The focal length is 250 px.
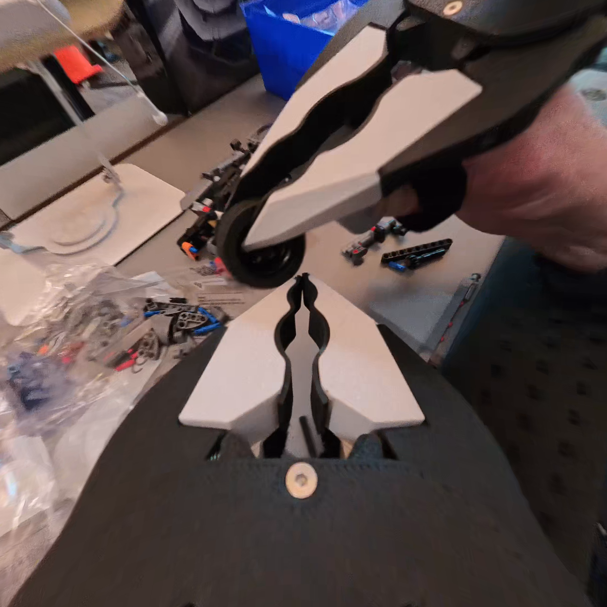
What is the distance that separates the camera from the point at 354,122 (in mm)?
119

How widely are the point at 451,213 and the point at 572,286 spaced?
150mm

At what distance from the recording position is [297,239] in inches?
5.01

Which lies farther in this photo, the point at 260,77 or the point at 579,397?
the point at 260,77

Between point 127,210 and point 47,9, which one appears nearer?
point 47,9

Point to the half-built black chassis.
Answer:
[213, 200]

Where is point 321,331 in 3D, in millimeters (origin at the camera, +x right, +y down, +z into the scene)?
(7, 11, 100)

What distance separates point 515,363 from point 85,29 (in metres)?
0.404

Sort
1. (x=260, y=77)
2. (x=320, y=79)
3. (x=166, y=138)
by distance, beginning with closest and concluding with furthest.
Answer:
1. (x=320, y=79)
2. (x=166, y=138)
3. (x=260, y=77)

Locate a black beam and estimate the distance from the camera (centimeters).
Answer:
(417, 253), 24.6 centimeters

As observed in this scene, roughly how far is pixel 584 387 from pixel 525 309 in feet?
0.192

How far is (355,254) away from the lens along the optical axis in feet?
0.803

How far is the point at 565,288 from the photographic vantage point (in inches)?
7.40

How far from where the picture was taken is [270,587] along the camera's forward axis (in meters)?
0.038

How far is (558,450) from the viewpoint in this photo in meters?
0.151

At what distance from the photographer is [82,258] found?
0.288 m

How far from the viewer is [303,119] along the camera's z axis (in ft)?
0.354

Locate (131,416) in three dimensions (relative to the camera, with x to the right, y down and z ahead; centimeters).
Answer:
(-4.4, 2.9, 6.5)

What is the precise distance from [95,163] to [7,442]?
40.6cm
